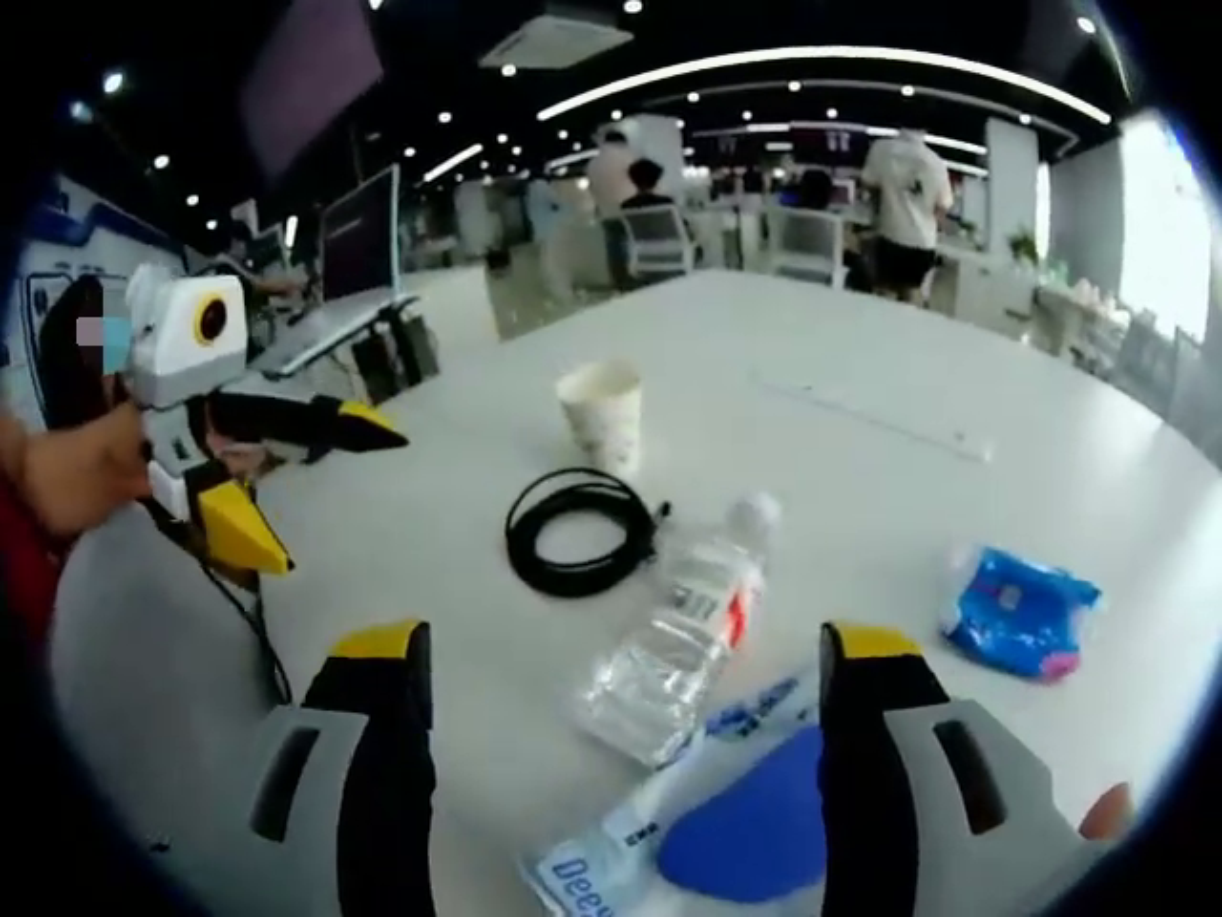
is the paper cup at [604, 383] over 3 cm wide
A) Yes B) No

A) Yes

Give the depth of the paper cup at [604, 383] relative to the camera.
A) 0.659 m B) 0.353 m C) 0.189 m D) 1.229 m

B) 0.353 m

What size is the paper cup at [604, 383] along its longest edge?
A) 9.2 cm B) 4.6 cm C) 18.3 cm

A) 9.2 cm

